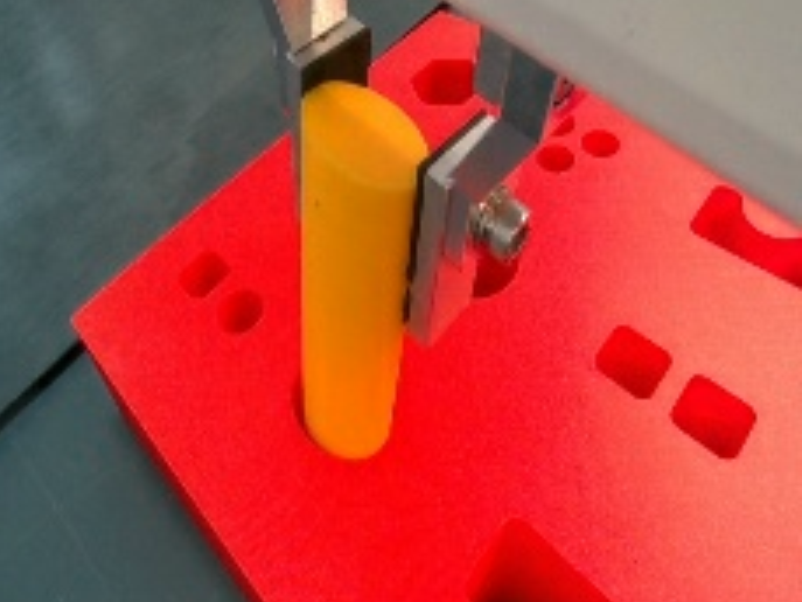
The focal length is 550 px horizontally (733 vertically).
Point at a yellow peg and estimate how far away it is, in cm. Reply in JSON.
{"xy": [362, 152], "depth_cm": 11.5}
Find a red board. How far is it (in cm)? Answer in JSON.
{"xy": [569, 568], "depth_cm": 14.3}
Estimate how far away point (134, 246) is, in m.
0.292
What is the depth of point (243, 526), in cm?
16.2
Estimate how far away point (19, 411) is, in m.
0.266
